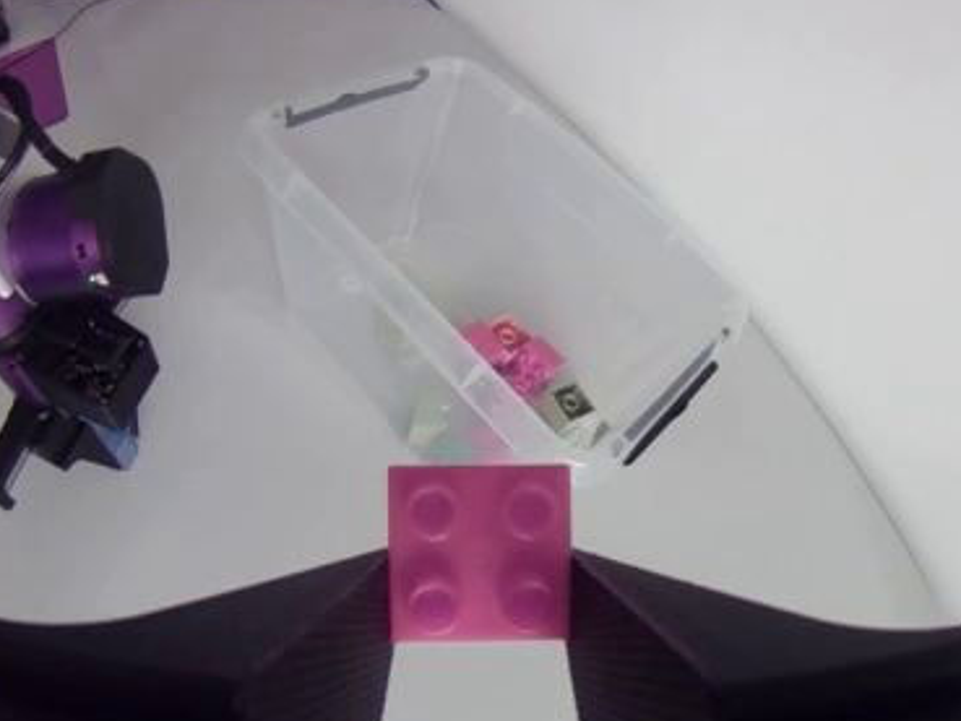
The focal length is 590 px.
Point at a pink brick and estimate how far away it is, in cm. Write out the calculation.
Pixel: (480, 553)
Edge pixels: (389, 555), (569, 555)
Size in the image = 569 - 389 = 180 px
Physical size ≈ 3.0 cm
Depth = focal length × physical size / size in the image = 590 × 3.0 / 180 = 9.8 cm
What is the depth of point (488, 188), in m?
0.433
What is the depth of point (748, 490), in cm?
49.9
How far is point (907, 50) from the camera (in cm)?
34.6
